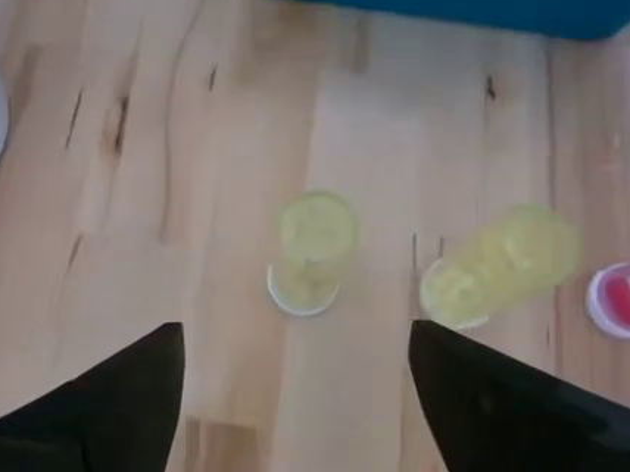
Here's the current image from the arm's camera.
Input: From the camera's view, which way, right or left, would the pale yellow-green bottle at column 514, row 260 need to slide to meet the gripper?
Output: left
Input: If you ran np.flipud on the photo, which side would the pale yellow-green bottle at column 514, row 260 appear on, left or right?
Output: right
